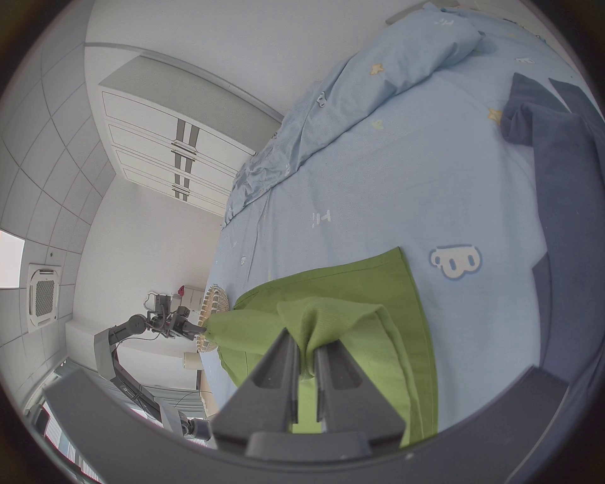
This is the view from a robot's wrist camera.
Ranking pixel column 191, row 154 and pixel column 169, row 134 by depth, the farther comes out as pixel column 191, row 154.
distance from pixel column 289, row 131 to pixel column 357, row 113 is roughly 29.4 cm
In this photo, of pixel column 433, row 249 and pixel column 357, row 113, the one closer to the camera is pixel column 433, row 249.
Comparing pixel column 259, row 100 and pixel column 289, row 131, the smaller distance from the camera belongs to pixel column 289, row 131.
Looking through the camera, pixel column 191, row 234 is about 271.7 cm away.
